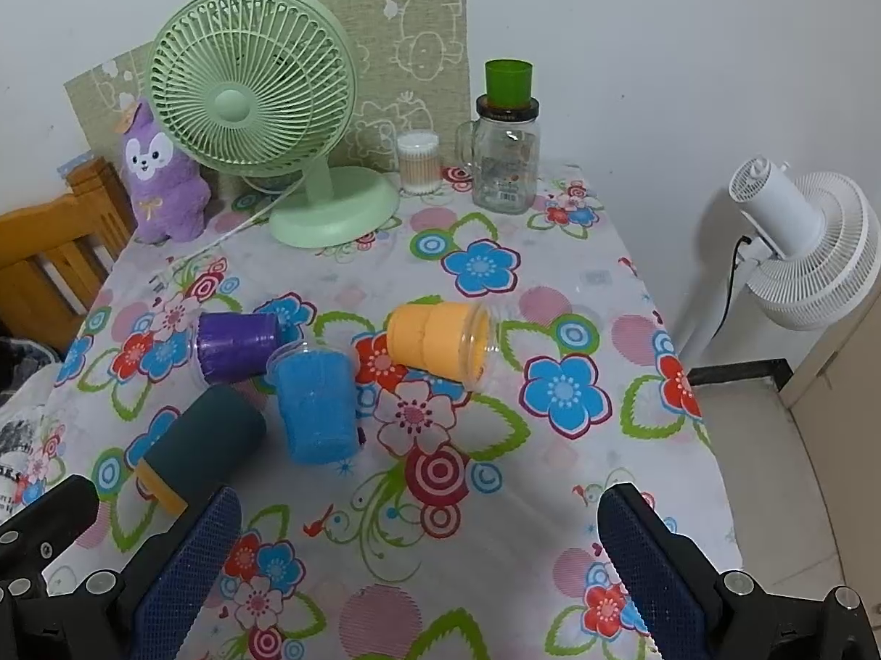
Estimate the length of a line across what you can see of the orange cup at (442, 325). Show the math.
True size ≈ 6.1 cm
Edges: (426, 372), (451, 301)
Apparent size = sqrt((451 - 426)^2 + (372 - 301)^2) = 75 px
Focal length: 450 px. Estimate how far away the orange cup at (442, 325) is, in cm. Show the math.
Distance from the camera = focal length * true size / apparent size = 450 * 6.1 / 75 = 36.6 cm
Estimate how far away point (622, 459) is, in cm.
32.5
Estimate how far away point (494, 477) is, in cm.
32.9
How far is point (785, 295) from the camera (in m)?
0.503
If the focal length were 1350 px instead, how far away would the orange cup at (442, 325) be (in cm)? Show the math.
Distance from the camera = focal length * true size / apparent size = 1350 * 6.1 / 75 = 109.8 cm
